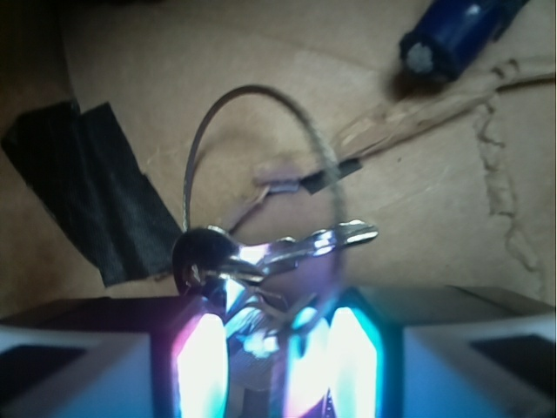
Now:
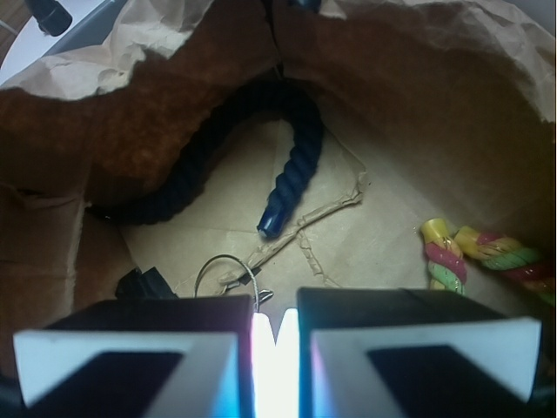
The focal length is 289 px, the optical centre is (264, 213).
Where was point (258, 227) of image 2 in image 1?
[410, 40]
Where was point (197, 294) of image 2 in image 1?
[192, 187]
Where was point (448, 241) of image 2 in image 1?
out of view
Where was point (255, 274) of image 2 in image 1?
[344, 175]
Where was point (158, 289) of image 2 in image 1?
[110, 156]
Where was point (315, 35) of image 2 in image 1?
out of view
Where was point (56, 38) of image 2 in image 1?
out of view
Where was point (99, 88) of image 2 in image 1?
out of view
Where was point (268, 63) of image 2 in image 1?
out of view
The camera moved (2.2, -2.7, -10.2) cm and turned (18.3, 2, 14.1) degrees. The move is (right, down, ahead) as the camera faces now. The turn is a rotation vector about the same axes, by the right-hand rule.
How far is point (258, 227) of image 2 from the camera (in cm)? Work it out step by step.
Same point in image 1: (410, 40)
Lens distortion: too large to triangulate
Estimated depth: about 16.0 cm
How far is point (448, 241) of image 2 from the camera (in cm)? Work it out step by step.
Same point in image 1: out of view, so can't triangulate
Estimated depth: about 14.3 cm
